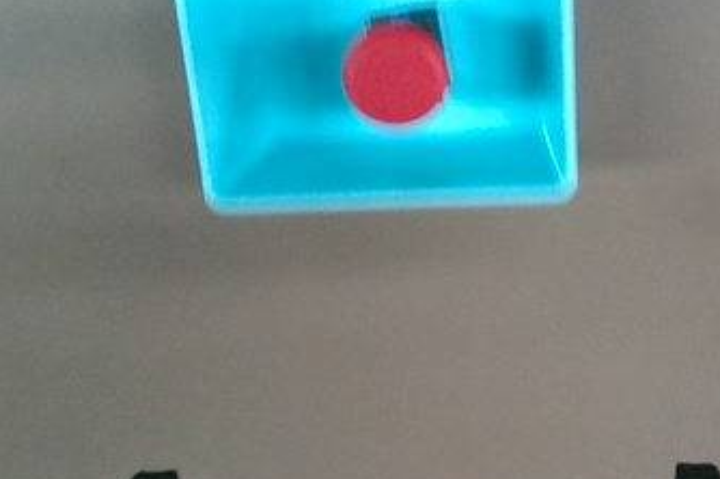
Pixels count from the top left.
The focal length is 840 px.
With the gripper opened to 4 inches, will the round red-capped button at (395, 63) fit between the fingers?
Yes.
